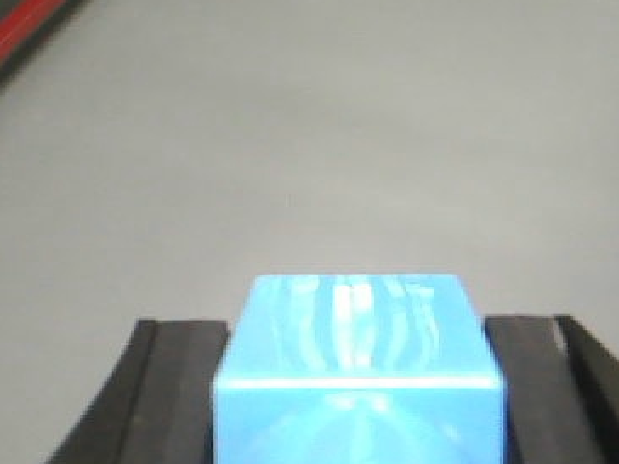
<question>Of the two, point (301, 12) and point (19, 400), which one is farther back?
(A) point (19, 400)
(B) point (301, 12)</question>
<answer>B</answer>
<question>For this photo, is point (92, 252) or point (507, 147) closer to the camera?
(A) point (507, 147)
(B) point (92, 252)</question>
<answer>B</answer>
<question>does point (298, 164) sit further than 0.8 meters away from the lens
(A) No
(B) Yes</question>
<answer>B</answer>
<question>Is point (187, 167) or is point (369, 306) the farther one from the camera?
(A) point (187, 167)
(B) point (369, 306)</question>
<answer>A</answer>
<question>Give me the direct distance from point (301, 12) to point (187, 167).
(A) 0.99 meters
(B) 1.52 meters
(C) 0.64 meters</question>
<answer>C</answer>
